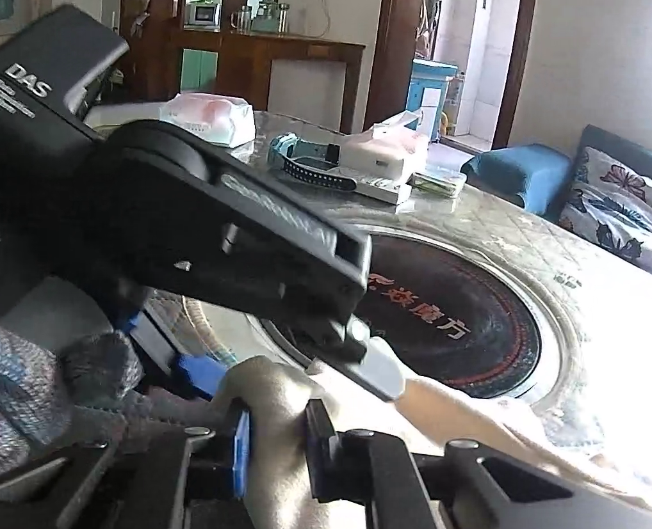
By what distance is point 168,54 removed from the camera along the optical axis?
3.797m

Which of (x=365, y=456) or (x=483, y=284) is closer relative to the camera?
(x=365, y=456)

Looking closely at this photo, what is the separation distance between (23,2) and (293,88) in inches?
116.08

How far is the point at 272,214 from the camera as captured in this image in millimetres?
127

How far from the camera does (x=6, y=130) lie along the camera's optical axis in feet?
0.353

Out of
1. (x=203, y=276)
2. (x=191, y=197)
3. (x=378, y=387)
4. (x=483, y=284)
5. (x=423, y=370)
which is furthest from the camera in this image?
(x=483, y=284)

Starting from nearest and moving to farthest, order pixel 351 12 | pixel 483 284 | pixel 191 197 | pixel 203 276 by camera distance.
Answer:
1. pixel 191 197
2. pixel 203 276
3. pixel 483 284
4. pixel 351 12

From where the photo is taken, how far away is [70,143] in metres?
0.120

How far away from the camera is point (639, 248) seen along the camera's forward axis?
54.40 inches

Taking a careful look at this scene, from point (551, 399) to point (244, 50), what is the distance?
2168 mm

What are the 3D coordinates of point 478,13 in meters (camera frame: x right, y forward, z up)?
(1.431, 3.748, 2.299)

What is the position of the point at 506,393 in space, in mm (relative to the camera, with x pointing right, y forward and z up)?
(117, 281, -80)

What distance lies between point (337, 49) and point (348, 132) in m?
0.509

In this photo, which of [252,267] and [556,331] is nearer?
[252,267]

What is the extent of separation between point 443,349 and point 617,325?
20.1 centimetres

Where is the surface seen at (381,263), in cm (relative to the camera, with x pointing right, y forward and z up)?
(4.8, 41.4, 0.1)

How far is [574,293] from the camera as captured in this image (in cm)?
41.9

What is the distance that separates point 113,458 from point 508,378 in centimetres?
27.3

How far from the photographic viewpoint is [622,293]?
0.439 m

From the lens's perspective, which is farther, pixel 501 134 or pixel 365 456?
pixel 501 134

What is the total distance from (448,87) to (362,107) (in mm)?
1560

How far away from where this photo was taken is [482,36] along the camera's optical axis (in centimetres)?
397.1

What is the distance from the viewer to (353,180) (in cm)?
53.8
